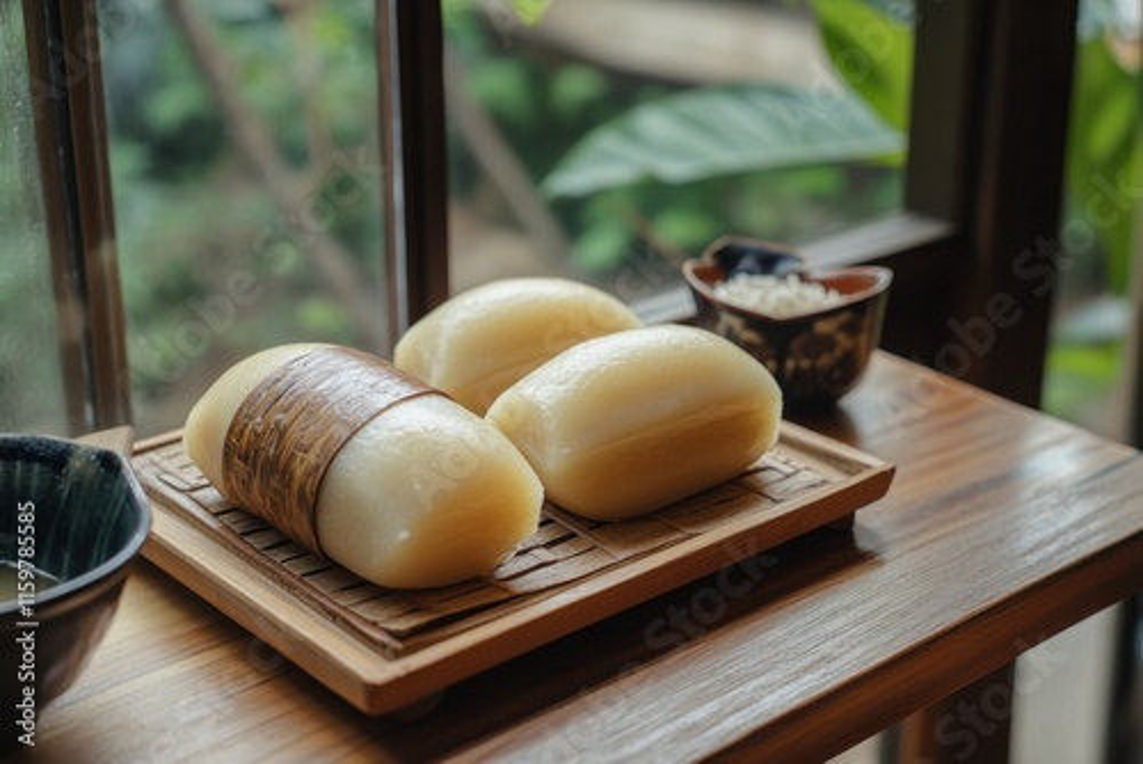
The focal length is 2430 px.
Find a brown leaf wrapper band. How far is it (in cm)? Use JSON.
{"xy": [305, 433], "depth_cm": 99.2}
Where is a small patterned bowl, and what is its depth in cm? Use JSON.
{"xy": [803, 337], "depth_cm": 116.3}
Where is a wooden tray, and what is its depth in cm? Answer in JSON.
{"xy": [504, 602], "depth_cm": 97.5}
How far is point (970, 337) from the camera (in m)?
1.466
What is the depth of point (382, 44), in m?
1.179
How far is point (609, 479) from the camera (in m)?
1.023
